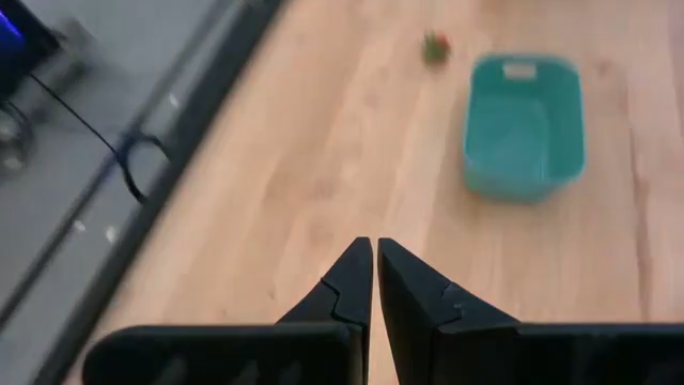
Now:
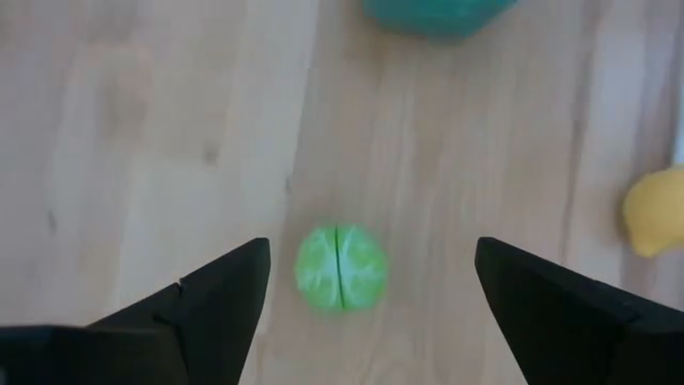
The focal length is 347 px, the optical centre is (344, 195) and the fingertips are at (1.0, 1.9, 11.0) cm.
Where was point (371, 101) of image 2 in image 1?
[471, 242]
